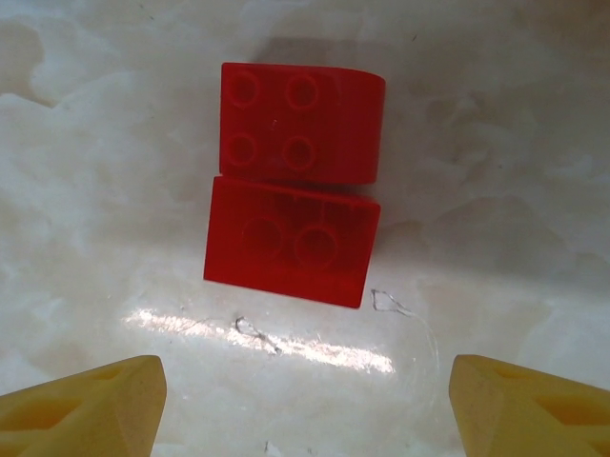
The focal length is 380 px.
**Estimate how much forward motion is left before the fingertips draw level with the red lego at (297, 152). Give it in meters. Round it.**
0.04

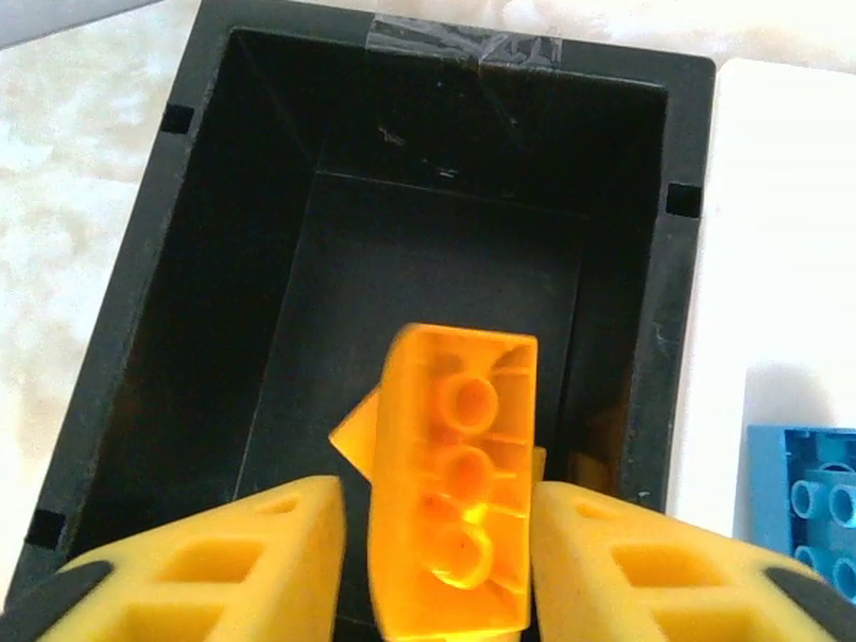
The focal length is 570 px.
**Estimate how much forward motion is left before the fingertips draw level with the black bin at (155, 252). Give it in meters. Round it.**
0.04

